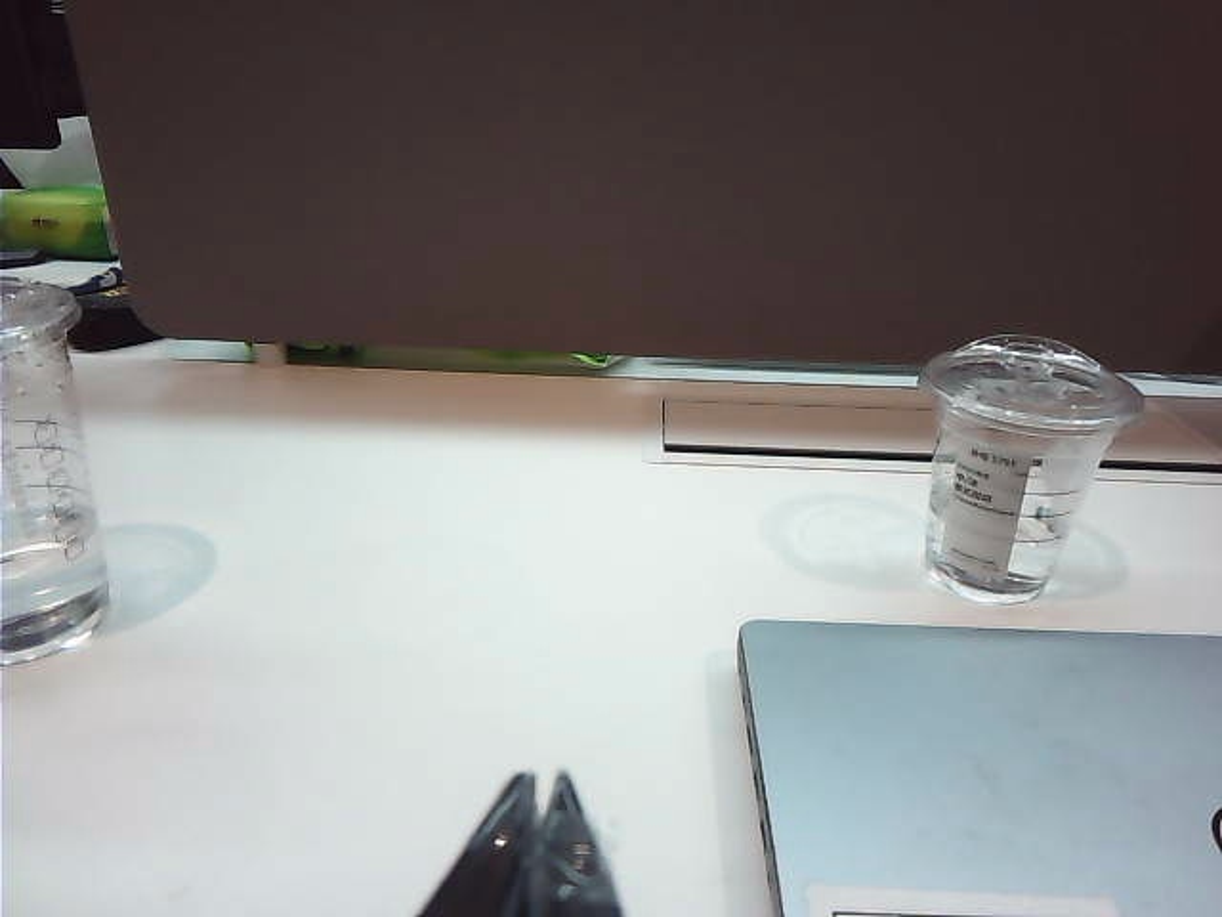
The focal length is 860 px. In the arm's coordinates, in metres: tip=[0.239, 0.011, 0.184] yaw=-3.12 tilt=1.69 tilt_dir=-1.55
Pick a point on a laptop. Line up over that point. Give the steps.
Laptop: at (993, 767)
Spot straight below the gripper: below the picture
Error right in the picture ≈ 0.137 m
Error up in the picture ≈ 0.167 m
Picture right, in the arm's axes = (cos(yaw), sin(yaw)) = (cos(-3.12), sin(-3.12)) = (-1.000, -0.022)
Picture up, in the arm's axes = (-sin(yaw), cos(yaw)) = (0.022, -1.000)
Move = error right × picture right + error up × picture up = 0.137 × (-1.000, -0.022) + 0.167 × (0.022, -1.000) = (-0.133, -0.170) m
Goal = tip + move = (0.239, 0.011) + (-0.133, -0.170) = (0.106, -0.159) m
Distance to move = √((-0.133)² + (-0.170)²) = 0.216 m
Already lined up (within 0.02 m)? 0.216 ≥ 0.02, so no
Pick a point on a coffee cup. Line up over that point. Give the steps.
Coffee cup: at (1022, 469)
Spot straight below the gripper: below the picture
Error right in the picture ≈ 0.184 m
Error up in the picture ≈ 0.284 m
Picture right, in the arm's axes = (cos(yaw), sin(yaw)) = (cos(-3.12), sin(-3.12)) = (-1.000, -0.022)
Picture up, in the arm's axes = (-sin(yaw), cos(yaw)) = (0.022, -1.000)
Move = error right × picture right + error up × picture up = 0.184 × (-1.000, -0.022) + 0.284 × (0.022, -1.000) = (-0.178, -0.288) m
Goal = tip + move = (0.239, 0.011) + (-0.178, -0.288) = (0.061, -0.277) m
Distance to move = √((-0.178)² + (-0.288)²) = 0.339 m
Already lined up (within 0.02 m)? 0.339 ≥ 0.02, so no
